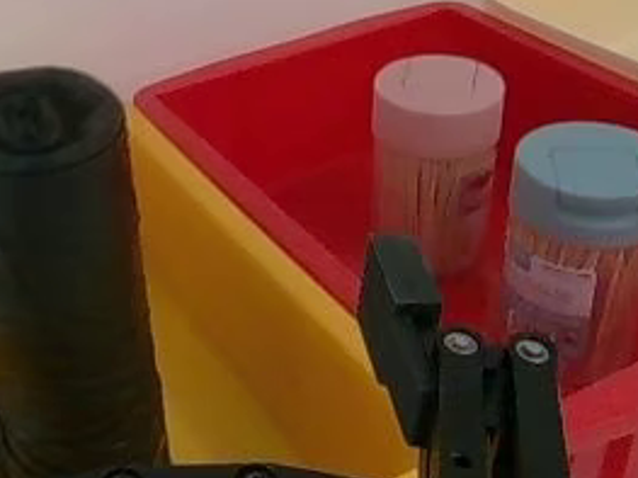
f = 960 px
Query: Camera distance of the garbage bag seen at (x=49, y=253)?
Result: It's about 21.2 cm away.
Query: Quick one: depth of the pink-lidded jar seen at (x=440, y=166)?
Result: 40.3 cm or so.
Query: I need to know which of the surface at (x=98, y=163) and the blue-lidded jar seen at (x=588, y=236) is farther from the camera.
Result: The blue-lidded jar seen at (x=588, y=236), it's more distant.
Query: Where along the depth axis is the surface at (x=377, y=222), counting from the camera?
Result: I'd estimate 44.2 cm.
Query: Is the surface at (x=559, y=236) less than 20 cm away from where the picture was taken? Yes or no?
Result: No
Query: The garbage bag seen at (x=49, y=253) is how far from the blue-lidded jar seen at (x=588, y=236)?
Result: ~19.8 cm
